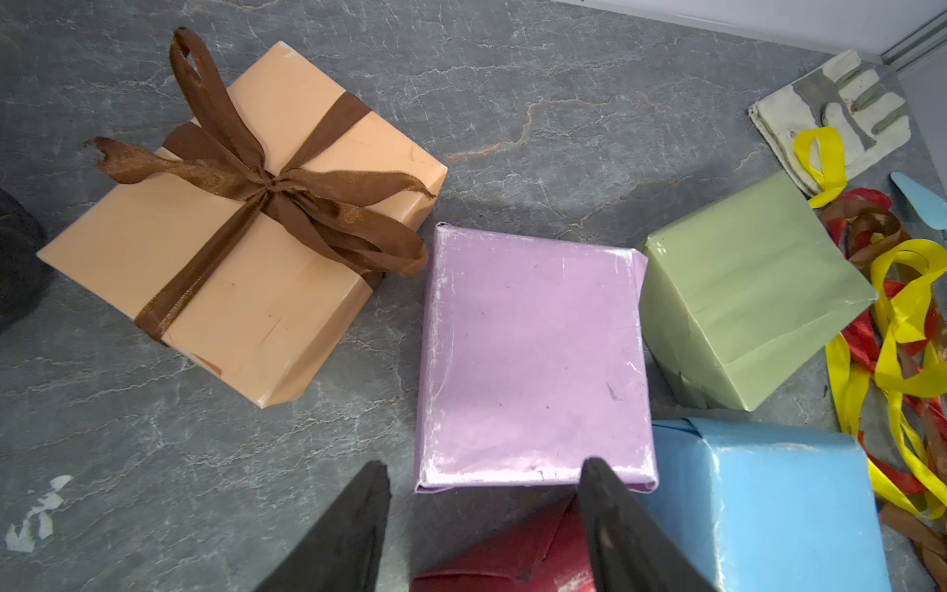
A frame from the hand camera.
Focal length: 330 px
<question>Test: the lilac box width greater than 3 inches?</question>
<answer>Yes</answer>
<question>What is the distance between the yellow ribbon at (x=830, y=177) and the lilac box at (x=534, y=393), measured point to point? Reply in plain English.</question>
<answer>I get 18.3 inches.</answer>
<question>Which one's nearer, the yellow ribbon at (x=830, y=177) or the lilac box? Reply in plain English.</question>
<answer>the lilac box</answer>
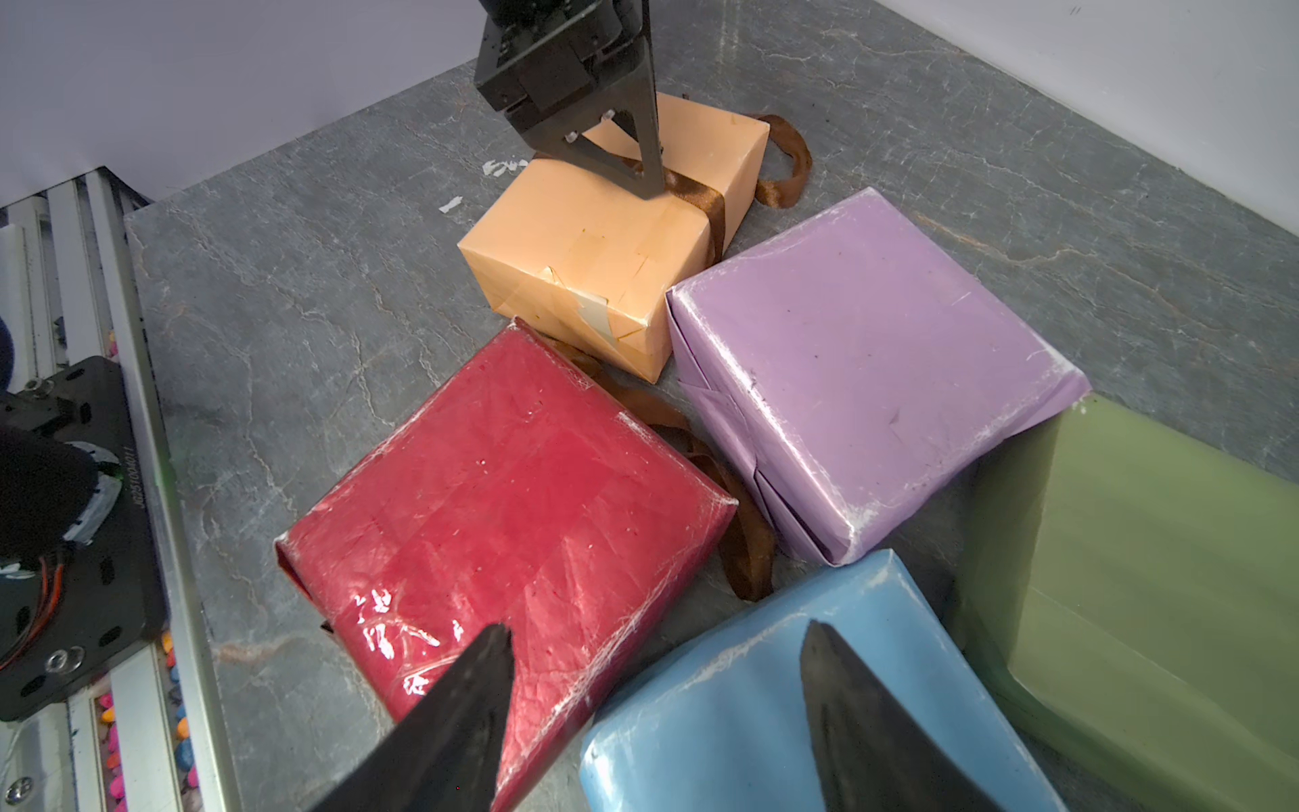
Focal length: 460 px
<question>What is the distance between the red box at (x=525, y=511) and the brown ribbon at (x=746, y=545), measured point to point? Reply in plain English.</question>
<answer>I get 4.6 inches.</answer>
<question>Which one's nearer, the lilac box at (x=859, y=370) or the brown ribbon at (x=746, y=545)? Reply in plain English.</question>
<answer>the lilac box</answer>
